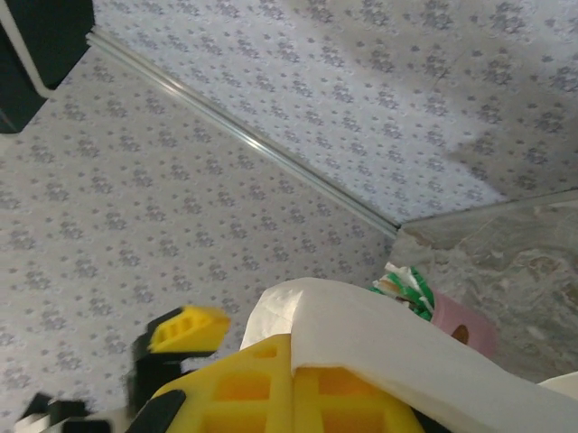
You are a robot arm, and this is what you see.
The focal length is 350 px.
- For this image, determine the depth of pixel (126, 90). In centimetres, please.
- Roughly 83.6 centimetres.
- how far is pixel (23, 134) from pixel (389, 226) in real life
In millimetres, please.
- Roughly 955 millimetres.
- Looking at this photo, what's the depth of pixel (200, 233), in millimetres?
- Roughly 859 millimetres.
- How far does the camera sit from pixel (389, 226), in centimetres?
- Roughly 108.1 centimetres.
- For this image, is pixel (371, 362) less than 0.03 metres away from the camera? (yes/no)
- No.
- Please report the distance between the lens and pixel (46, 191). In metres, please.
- Roughly 0.739 metres.
